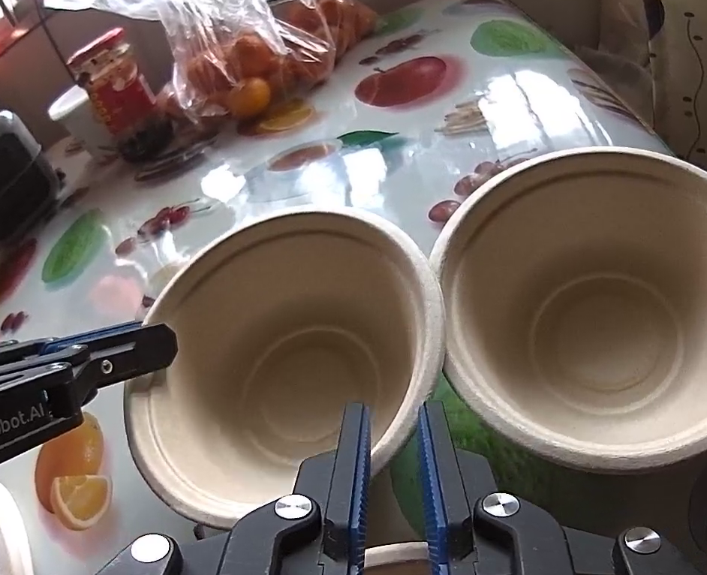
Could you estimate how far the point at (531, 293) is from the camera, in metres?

0.185

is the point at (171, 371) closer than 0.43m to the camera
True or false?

true

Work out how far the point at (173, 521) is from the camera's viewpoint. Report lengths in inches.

7.1

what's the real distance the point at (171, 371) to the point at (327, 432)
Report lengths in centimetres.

7.0

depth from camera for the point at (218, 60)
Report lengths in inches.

14.7

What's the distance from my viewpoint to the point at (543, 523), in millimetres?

68

